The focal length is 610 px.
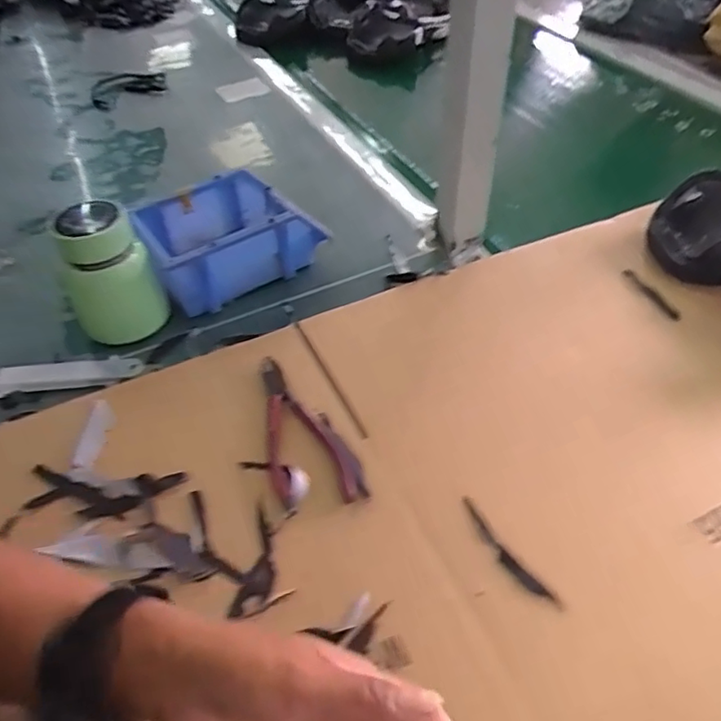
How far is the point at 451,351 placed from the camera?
594mm

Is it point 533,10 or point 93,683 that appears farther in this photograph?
point 533,10

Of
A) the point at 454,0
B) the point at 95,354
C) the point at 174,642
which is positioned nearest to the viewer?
the point at 174,642

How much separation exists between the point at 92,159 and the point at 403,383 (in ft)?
2.00

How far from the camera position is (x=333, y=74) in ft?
3.86

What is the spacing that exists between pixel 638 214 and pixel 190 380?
1.694ft

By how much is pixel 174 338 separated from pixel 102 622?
34.4 centimetres

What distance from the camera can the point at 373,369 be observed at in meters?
0.58

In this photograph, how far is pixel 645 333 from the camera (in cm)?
57.2

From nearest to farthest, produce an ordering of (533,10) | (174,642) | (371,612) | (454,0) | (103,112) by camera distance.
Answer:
(174,642) < (371,612) < (454,0) < (103,112) < (533,10)

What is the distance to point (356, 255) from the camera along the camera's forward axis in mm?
686

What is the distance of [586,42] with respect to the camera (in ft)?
3.68

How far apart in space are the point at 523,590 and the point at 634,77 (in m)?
1.01

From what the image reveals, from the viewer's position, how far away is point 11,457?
49.9 centimetres

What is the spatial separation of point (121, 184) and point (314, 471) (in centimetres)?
54.9

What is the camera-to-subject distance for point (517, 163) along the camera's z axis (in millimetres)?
1070

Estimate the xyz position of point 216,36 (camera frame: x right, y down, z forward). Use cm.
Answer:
(-26.1, -58.8, 110.7)

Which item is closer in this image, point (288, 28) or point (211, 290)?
point (211, 290)

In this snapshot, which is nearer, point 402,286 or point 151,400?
point 151,400

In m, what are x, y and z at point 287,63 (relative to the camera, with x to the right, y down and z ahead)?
(-0.141, -0.574, 1.179)

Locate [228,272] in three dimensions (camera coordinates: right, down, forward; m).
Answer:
(-0.129, -0.087, 0.599)

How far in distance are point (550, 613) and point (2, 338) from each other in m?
0.56

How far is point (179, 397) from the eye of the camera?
52.4cm
